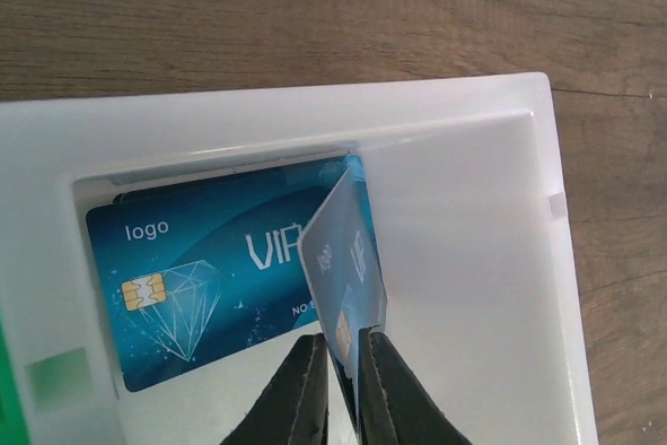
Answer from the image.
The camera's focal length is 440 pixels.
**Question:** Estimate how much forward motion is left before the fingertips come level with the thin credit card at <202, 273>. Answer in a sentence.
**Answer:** In the pointing direction, the distance still to close between the jaws and the thin credit card at <202, 273> is 1.6in.

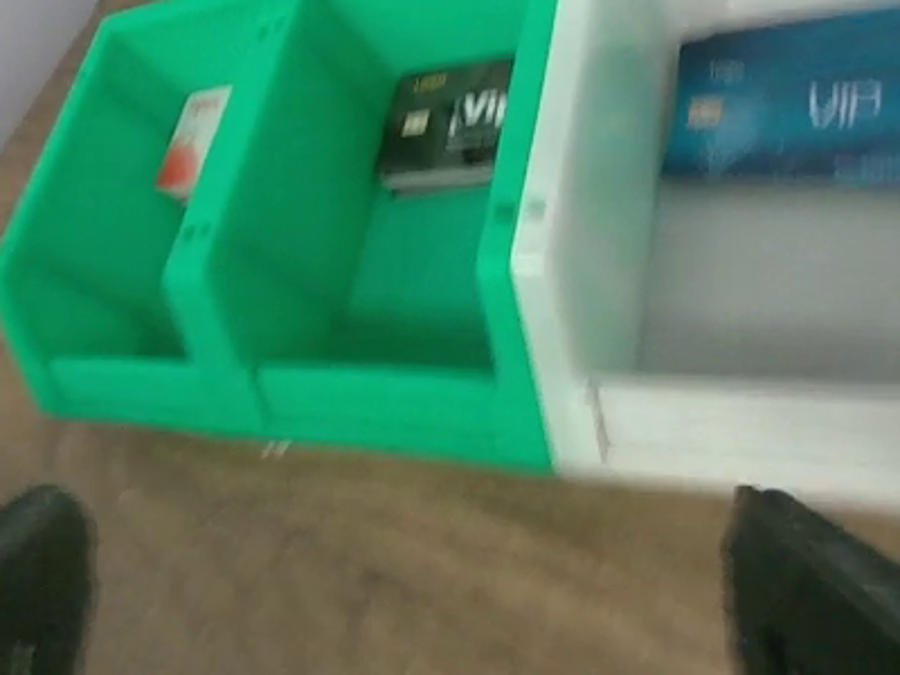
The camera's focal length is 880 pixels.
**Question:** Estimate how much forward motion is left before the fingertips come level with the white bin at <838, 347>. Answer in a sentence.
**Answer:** In the pointing direction, the distance still to close between the jaws and the white bin at <838, 347> is 5.5in.

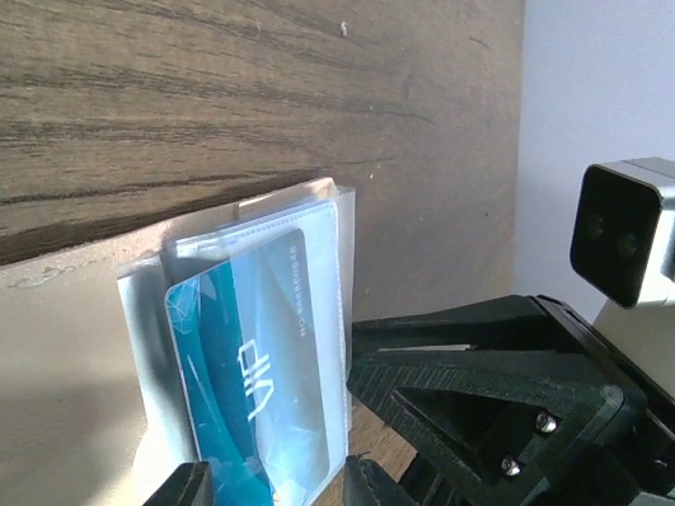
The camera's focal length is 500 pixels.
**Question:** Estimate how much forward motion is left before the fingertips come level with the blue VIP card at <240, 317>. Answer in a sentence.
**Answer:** In the pointing direction, the distance still to close between the jaws and the blue VIP card at <240, 317> is 1.5in.

